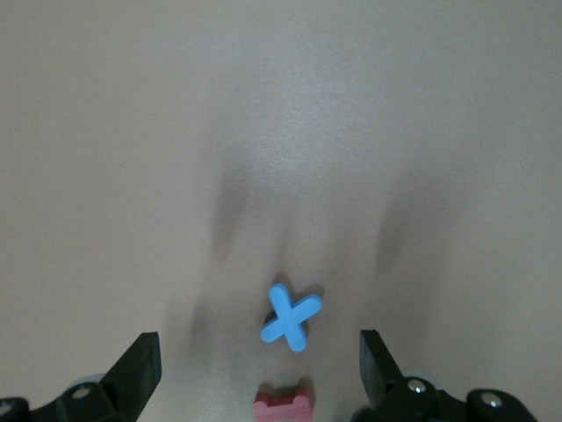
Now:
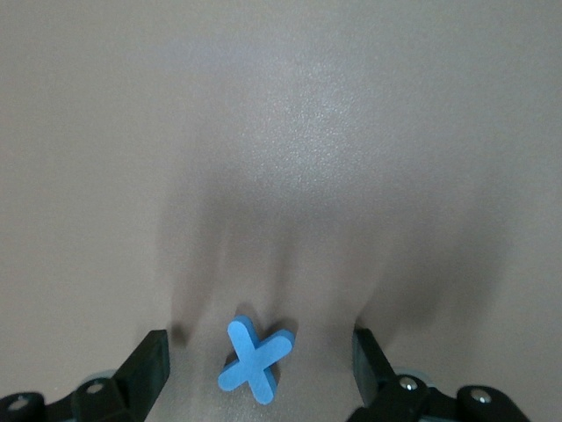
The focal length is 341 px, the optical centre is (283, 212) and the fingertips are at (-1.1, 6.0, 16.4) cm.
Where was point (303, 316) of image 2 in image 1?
[328, 282]
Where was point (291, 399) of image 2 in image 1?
[319, 348]
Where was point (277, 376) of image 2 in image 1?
[307, 330]
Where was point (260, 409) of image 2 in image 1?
[293, 356]
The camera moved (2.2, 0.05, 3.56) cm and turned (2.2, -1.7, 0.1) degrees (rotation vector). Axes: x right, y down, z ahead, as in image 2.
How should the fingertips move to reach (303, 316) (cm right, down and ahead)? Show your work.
Match in image 1: (328, 282)
Lens distortion: small
Corrected for the turn = (328, 282) rotated by (-2.2, 1.7, -0.1) degrees = (339, 296)
Parallax in x = 339 - 303 = 36 px
Pixels from centre = 339 - 283 = 56 px
Depth = (focal length × move right - pixels from centre × move ahead) / parallax = (341 × 2.2 - 56 × 3.56) / 36 = (750.2 - 199.36) / 36 = 550.84 / 36 = 15.3 cm
Right of the camera = (x - centre x) × depth / focal length = (303 - 283) × 15.3 / 341 = 0.9 cm
Down from the camera = (y - centre y) × depth / focal length = (316 - 212) × 15.3 / 341 = 4.7 cm
From the fingertips = (right, down, depth) - fingertips = (0.9, 4.7, 15.3) - (-1.1, 6.0, 16.4) = (2.0, -1.3, -1.1) cm
If I closed now, would that point be between the fingertips? maybe
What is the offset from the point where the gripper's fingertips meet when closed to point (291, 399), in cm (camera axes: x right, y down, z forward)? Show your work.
Match in image 1: (319, 348)
Lens distortion: small
Corrected for the turn = (319, 348) rotated by (-2.2, 1.7, -0.1) degrees = (330, 364)
Parallax in x = 330 - 291 = 39 px
Pixels from centre = 330 - 283 = 47 px
Depth = (focal length × move right - pixels from centre × move ahead) / parallax = (341 × 2.2 - 47 × 3.56) / 39 = (750.2 - 167.32) / 39 = 582.88 / 39 = 14.9 cm
Right of the camera = (x - centre x) × depth / focal length = (291 - 283) × 14.9 / 341 = 0.3 cm
Down from the camera = (y - centre y) × depth / focal length = (399 - 212) × 14.9 / 341 = 8.2 cm
From the fingertips = (right, down, depth) - fingertips = (0.3, 8.2, 14.9) - (-1.1, 6.0, 16.4) = (1.4, 2.2, -1.5) cm
If I closed now, would that point be between the fingertips? no
